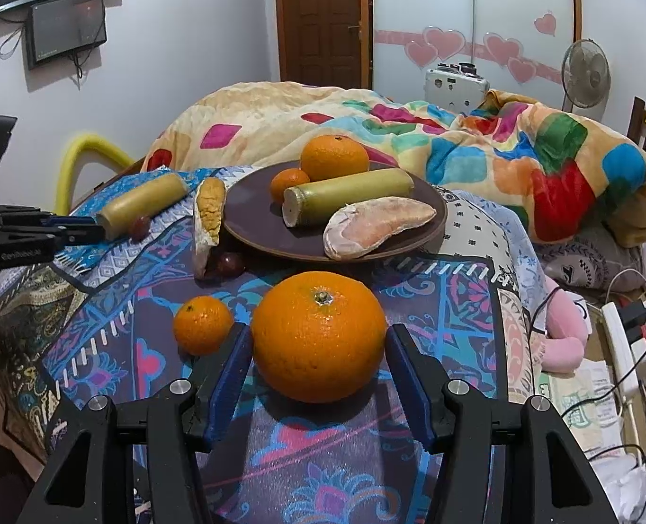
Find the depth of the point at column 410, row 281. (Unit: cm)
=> 18.9 centimeters
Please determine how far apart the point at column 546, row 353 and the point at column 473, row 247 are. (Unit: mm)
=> 239 millimeters
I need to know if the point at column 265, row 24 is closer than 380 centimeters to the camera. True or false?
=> True
